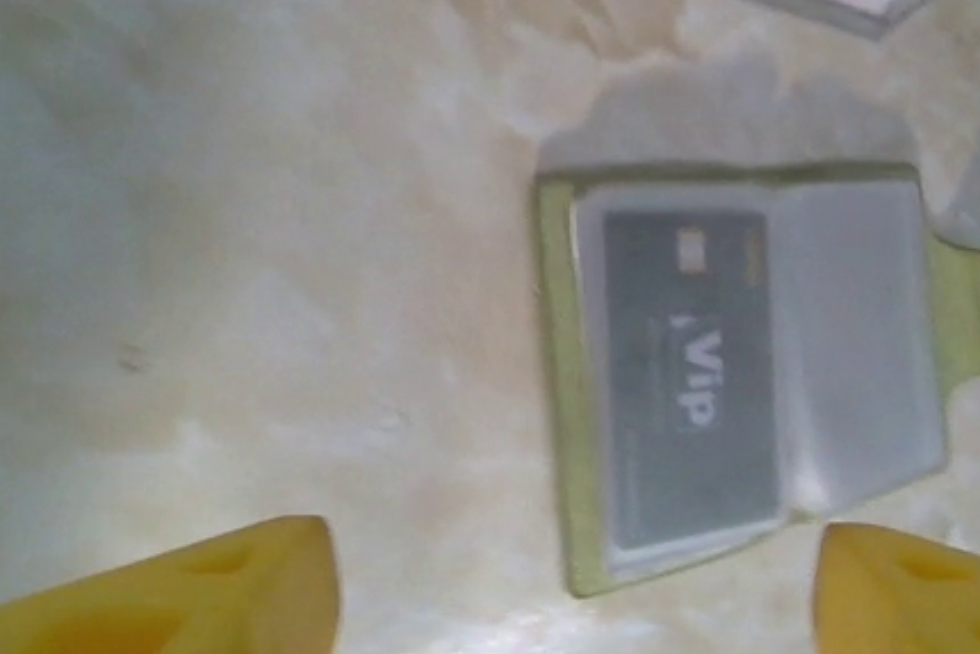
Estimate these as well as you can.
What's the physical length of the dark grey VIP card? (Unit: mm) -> A ruler laid along the dark grey VIP card would read about 85 mm.
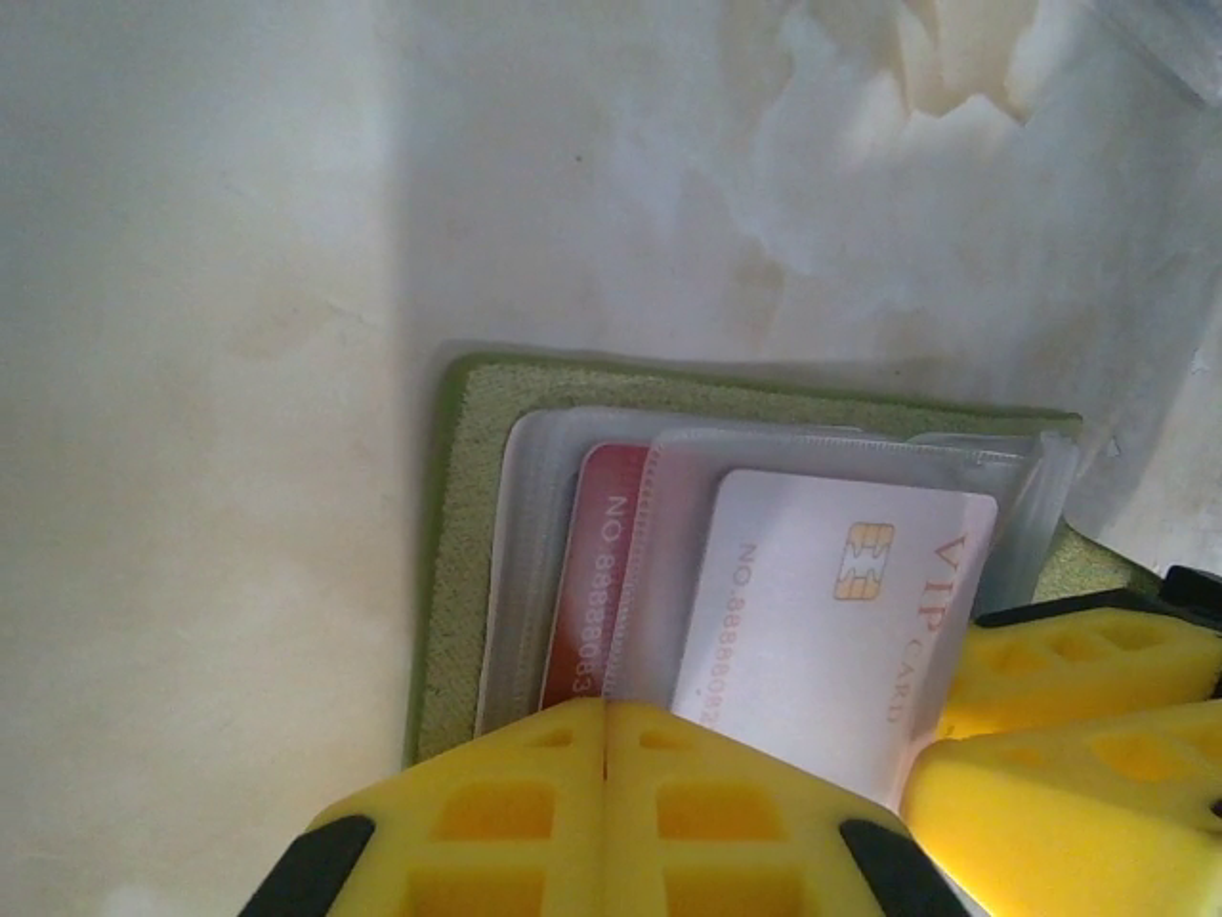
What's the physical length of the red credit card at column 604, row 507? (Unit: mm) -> A ruler laid along the red credit card at column 604, row 507 would read about 32 mm.
